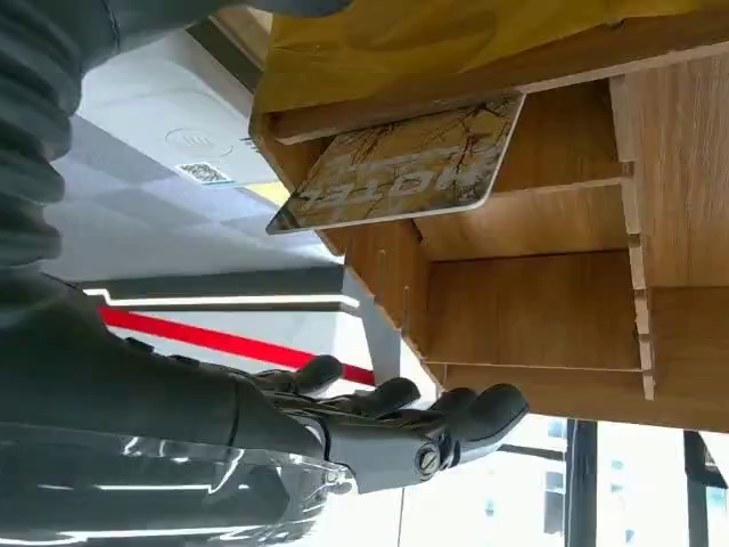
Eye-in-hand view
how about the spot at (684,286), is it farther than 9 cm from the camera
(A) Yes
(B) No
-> (A)
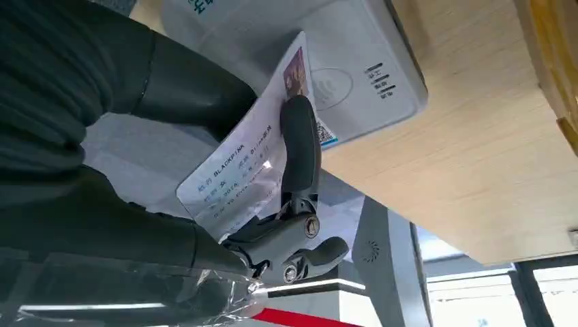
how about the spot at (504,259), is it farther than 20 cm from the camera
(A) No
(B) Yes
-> (B)
